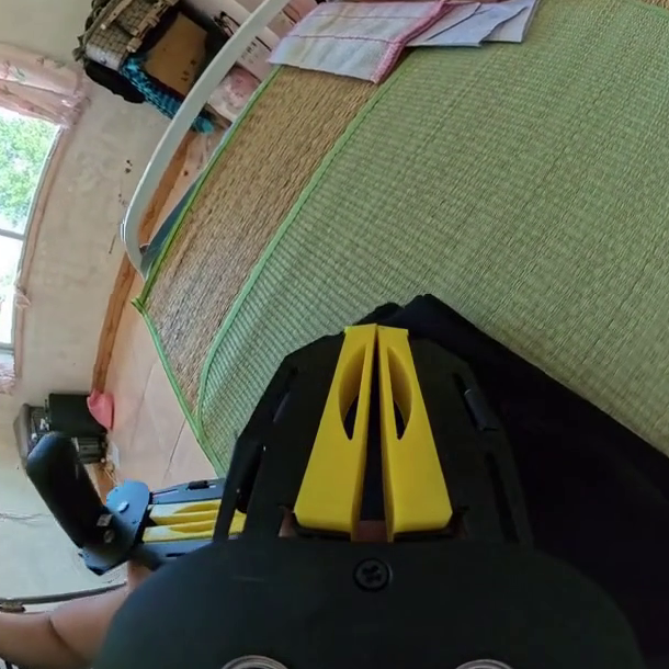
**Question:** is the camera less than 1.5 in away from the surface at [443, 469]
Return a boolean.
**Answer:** False

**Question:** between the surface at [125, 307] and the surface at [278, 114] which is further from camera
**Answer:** The surface at [125, 307].

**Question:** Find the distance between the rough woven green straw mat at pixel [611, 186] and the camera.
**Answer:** 5.1 in.

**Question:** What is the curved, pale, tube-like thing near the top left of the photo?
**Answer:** A rail, likely part of a bed frame

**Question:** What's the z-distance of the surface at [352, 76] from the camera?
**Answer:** 10.8 in.

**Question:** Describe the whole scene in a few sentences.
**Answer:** A gripper with yellow fingers points over a bed-like surface covered by a green woven mat, with black fabric lying under the gripper. A second, similar gripper is held by a person's arm at the lower left. Behind them are a pale wall, a curtained window and some piled belongings.

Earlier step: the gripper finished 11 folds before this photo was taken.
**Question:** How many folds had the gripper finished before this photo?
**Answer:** 11 folds

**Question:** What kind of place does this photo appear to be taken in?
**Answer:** It looks like a lived-in room inside a home, with daylight coming in.

